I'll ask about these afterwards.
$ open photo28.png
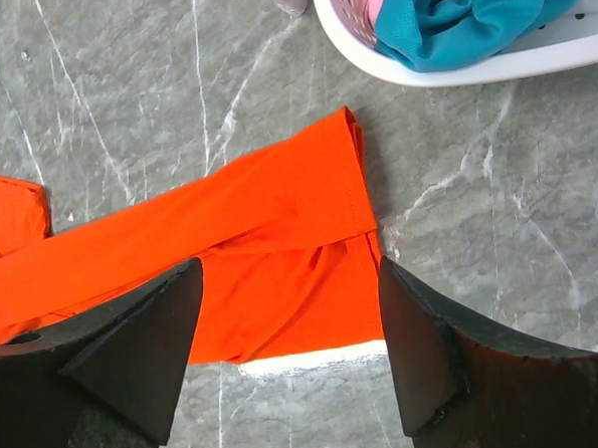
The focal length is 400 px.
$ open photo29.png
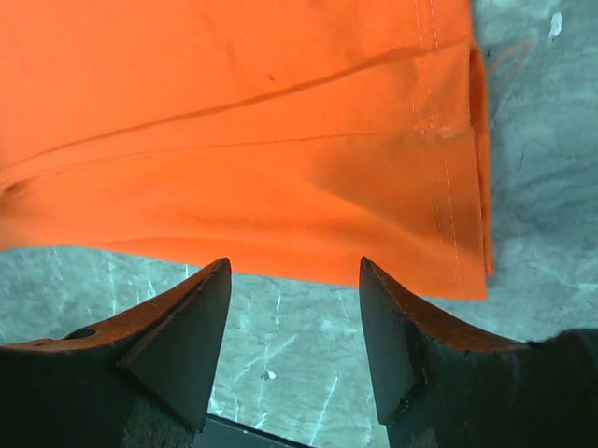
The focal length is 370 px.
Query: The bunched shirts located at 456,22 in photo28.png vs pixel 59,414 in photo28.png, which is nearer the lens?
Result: Should be pixel 59,414 in photo28.png.
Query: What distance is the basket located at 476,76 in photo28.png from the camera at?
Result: It's roughly 19.5 cm from the lens.
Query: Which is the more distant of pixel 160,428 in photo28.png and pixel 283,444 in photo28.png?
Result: Pixel 283,444 in photo28.png is further.
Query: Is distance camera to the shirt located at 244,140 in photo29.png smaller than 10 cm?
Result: No
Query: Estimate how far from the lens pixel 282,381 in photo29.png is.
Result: 27.6 cm from the camera.
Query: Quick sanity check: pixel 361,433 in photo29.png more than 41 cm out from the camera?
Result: No
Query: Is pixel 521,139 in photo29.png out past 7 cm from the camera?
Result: Yes
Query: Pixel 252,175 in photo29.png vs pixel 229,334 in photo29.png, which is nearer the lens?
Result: Pixel 252,175 in photo29.png, I think.
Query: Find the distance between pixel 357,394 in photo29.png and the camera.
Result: I'd say 24.7 cm.
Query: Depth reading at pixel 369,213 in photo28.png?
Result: It's roughly 28.7 cm from the lens.
